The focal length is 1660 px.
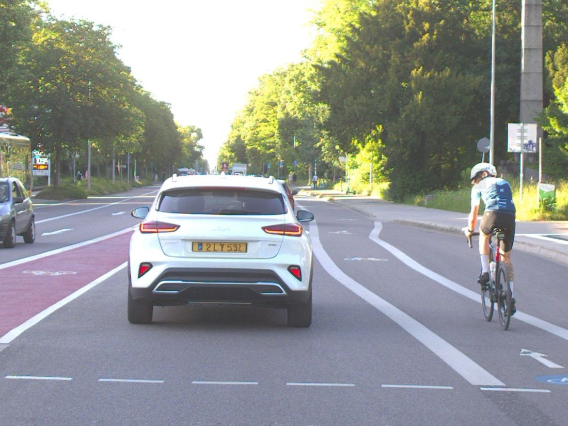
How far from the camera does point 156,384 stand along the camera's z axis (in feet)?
39.3

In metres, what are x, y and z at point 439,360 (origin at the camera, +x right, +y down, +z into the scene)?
(1.29, 1.22, 13.84)

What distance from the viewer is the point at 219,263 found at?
15090mm

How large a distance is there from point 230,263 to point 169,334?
0.98 meters

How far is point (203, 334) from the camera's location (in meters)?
15.5

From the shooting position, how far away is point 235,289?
15030mm

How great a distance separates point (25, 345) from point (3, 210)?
19.3m

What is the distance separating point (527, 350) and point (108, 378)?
14.6 feet

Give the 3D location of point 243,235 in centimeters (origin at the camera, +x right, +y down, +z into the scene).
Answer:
(-37, 21, 1512)

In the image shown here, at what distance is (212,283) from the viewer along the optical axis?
49.5ft

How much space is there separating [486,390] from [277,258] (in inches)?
141

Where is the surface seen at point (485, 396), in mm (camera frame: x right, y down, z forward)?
(1413, 1277, 11662)

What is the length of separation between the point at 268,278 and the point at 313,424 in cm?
502

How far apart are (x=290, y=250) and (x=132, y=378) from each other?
3288mm

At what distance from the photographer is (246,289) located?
49.4ft

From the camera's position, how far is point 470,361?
13868mm

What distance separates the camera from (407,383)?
1222cm

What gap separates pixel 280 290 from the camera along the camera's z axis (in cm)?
1508
